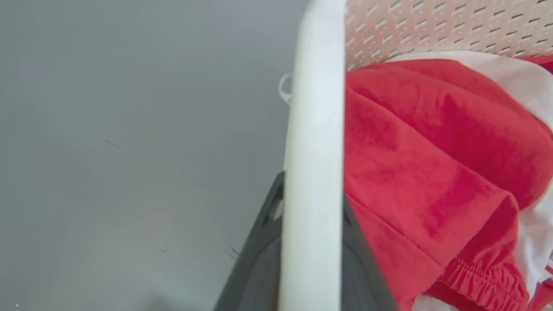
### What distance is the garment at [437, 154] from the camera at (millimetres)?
127 mm

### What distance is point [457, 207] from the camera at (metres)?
0.119 m

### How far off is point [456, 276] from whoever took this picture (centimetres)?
13.2 cm

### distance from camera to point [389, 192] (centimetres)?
11.9 cm

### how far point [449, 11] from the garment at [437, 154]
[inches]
3.1 in

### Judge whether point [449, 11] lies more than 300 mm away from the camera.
nope

